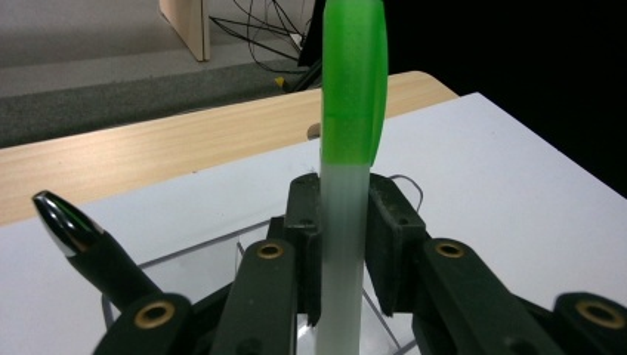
### From the camera, how far is the spot at pixel (537,139), in centimetres? Tell me briefly.
40.4 cm from the camera.

### Depth of the spot at pixel (21,135) from the viewer, in centimetres? Tell me briefly.
About 108.2 cm from the camera.

### Give the depth of the spot at pixel (114,111) relative to the camera. (Unit: centimetres) Tell me briefly.
Somewhere near 124.8 cm.

### Range to the spot at pixel (215,219), in centimetres? Tell me briefly.
It's 23.4 cm away.

### The spot at pixel (315,156) — depth, in centimetres? Tell me briefly.
Roughly 30.1 cm.

### Which one is closer up, the spot at pixel (187,195) or the spot at pixel (80,55)? Tell me briefly.
It's the spot at pixel (187,195).

